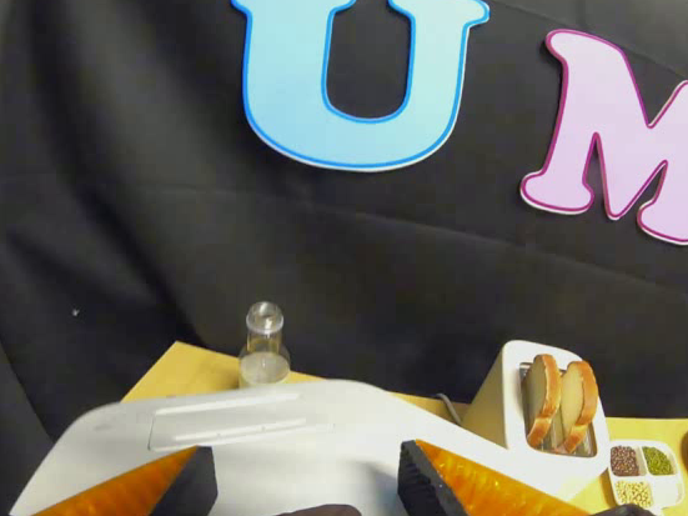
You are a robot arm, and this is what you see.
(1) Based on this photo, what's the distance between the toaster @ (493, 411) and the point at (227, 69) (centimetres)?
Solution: 57.7 cm
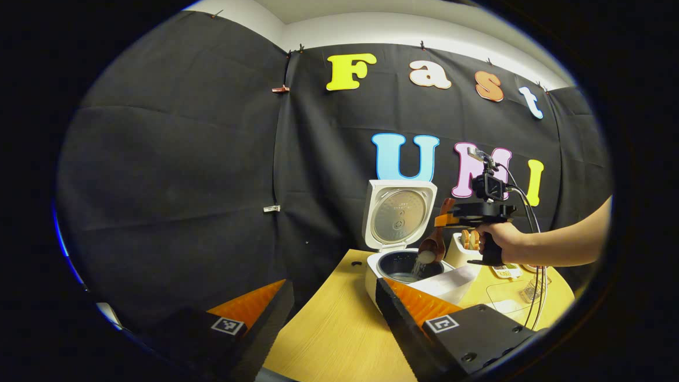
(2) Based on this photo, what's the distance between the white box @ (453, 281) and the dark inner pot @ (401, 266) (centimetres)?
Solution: 26.4 cm
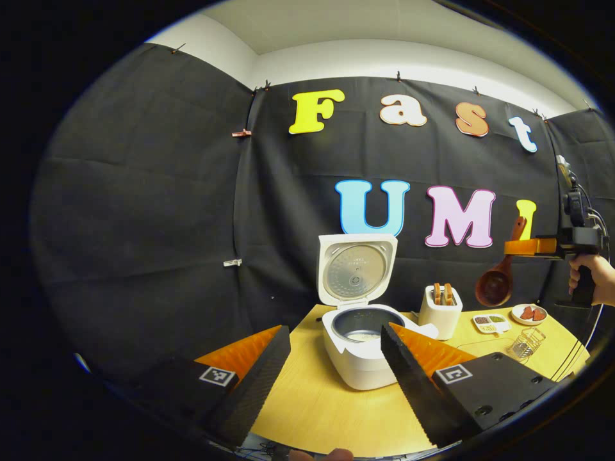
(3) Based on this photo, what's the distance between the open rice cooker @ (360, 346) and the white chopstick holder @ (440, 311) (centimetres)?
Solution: 34.3 cm
